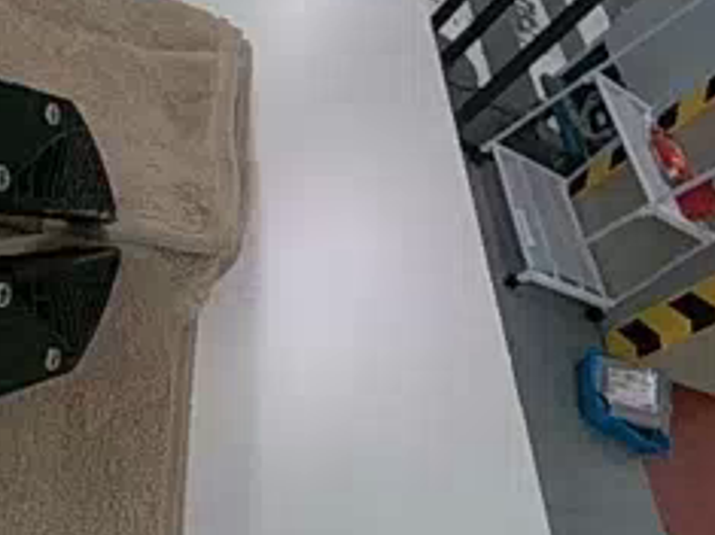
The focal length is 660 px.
Okay, the spot at [330, 16] versus the towel at [153, 123]: which one's closer to the camera?
[A] the spot at [330, 16]
[B] the towel at [153, 123]
Answer:
B
Depth reading at the spot at [704, 506]?
[A] 2076 mm
[B] 1397 mm
[C] 3086 mm
[D] 939 mm
Answer:
A
How far away does the spot at [524, 521] sit from the point where this was shot?
[A] 707 mm
[B] 378 mm
Answer:
B
